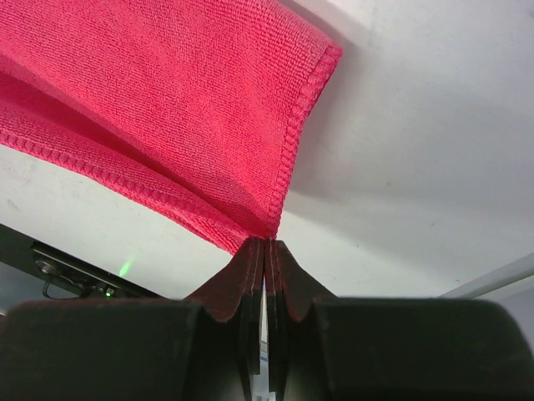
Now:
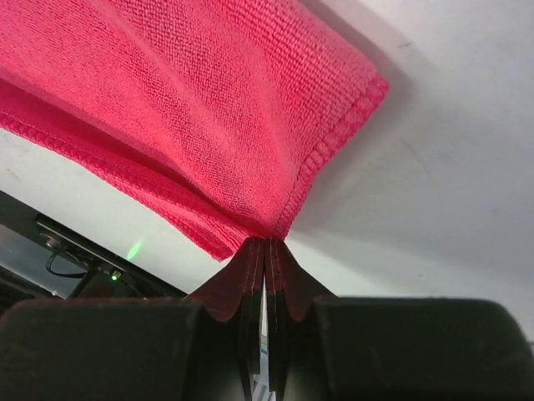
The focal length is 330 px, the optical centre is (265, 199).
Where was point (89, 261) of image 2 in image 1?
[83, 282]
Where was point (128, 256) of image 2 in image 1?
[121, 272]
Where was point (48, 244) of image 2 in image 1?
[44, 270]
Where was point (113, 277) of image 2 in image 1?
[107, 294]
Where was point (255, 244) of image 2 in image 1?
on the gripper
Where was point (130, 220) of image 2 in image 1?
[123, 234]
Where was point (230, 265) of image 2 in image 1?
on the gripper
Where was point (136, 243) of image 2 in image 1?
[129, 258]
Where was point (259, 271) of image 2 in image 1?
on the gripper
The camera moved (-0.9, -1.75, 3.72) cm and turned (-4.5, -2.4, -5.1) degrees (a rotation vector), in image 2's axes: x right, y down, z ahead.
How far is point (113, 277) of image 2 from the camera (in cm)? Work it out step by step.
Match in image 1: (107, 294)
Lens distortion: small
With the camera's turn undone = (107, 294) rotated by (4.5, 2.4, 5.1) degrees = (120, 252)
Disparity in y = 252 − 277 = -25 px
Pixels from centre = 252 − 199 = 53 px
Depth = (focal length × move down − pixels from centre × move ahead) ÷ disparity = (330 × (-1.75) − 53 × 3.72) ÷ (-25) = (-577.5 − 197.16) ÷ (-25) = -774.66 ÷ (-25) = 31.0 cm
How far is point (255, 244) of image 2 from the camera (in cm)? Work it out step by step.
Match in image 1: it moves with the camera, so can't triangulate
Depth ≈ 13.1 cm
